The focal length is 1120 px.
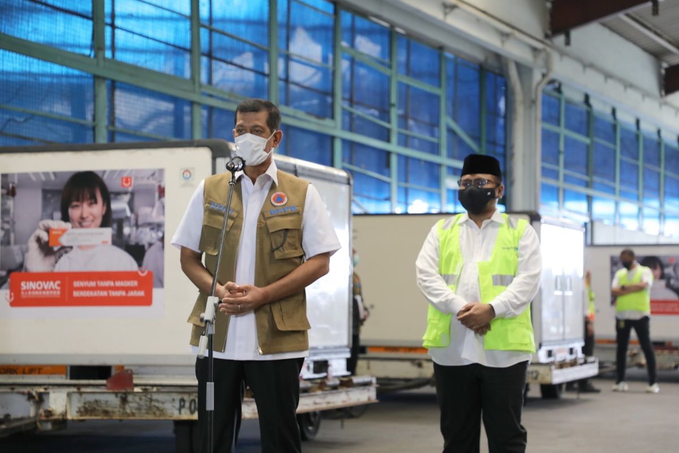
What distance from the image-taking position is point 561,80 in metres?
28.5

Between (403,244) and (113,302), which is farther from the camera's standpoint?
(403,244)

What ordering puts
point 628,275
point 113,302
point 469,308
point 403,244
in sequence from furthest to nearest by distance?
point 628,275 > point 403,244 > point 113,302 > point 469,308

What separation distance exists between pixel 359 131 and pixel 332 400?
13387mm

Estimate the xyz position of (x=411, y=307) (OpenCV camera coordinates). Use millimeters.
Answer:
(896, 1009, 13961)

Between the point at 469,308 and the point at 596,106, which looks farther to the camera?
the point at 596,106

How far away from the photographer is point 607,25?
30562mm

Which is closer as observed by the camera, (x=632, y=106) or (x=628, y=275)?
(x=628, y=275)

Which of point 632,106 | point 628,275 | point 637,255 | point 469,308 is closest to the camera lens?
point 469,308

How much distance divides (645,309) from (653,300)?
317 cm

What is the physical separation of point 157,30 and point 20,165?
26.8 ft

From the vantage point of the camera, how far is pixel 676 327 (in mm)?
19594

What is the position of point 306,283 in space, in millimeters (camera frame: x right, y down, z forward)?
(-137, 235, 4613)

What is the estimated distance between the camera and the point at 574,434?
11.4 metres

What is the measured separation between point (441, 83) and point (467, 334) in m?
20.5

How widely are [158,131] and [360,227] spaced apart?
4.22 meters

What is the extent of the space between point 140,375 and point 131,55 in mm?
8532

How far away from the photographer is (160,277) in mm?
8500

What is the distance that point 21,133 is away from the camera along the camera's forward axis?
14.1 m

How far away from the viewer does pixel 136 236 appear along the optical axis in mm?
8539

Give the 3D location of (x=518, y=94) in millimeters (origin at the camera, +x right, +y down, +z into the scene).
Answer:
(4451, -3284, 27719)

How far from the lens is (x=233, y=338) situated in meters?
4.49

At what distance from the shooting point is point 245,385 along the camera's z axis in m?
4.69
